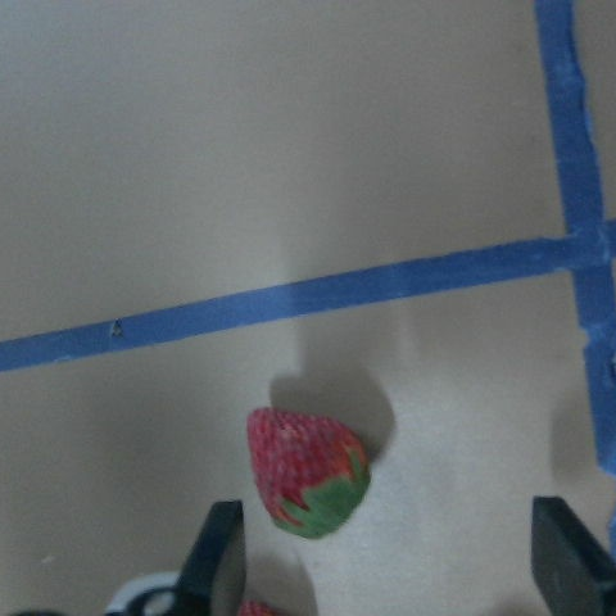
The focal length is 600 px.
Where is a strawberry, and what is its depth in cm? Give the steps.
Position in the image: (308, 461)
Endpoints: (308, 416), (308, 537)
Apparent size = 537 - 416 = 121 px
True size ≈ 3.1 cm
Depth = focal length × true size / apparent size = 600 × 3.1 / 121 = 15.4 cm
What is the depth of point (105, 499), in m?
0.20
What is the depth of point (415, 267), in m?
0.16
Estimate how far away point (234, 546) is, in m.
0.14
